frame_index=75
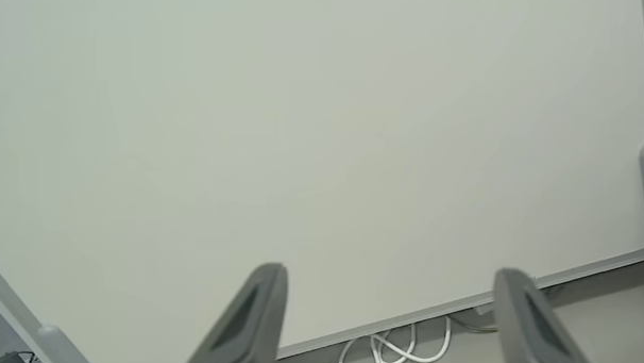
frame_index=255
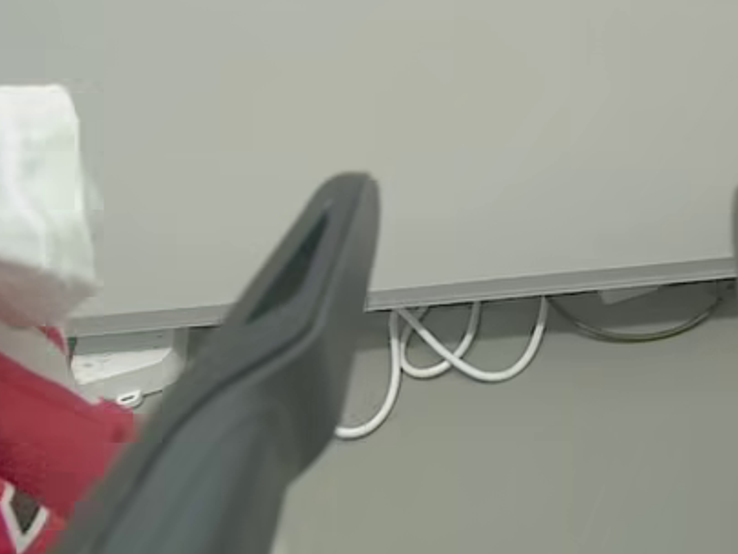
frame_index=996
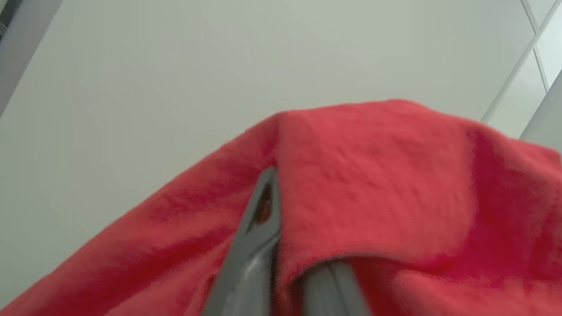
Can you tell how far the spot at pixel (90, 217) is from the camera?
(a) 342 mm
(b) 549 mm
b
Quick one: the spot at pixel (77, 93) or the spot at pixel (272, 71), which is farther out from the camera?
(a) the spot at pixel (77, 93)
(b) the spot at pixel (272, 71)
b
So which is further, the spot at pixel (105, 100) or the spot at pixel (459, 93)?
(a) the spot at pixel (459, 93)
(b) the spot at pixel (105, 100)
a
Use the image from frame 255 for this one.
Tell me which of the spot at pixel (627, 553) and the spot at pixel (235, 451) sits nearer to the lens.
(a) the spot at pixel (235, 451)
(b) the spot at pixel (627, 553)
a
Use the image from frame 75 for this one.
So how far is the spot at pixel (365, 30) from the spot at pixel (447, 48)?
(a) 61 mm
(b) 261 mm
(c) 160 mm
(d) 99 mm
d
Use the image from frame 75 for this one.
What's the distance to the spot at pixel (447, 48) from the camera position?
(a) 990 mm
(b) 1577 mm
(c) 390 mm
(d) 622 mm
d
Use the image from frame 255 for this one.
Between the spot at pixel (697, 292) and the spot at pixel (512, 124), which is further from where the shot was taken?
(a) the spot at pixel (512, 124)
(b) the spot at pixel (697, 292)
b
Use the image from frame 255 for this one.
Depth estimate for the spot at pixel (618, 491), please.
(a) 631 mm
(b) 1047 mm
a
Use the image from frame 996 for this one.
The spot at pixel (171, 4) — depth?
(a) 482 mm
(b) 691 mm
a
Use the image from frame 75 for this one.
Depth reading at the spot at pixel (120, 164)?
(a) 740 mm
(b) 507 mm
a
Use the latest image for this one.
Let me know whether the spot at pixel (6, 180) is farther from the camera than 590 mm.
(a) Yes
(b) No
b
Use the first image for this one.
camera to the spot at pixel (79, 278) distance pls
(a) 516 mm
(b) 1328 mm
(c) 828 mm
c
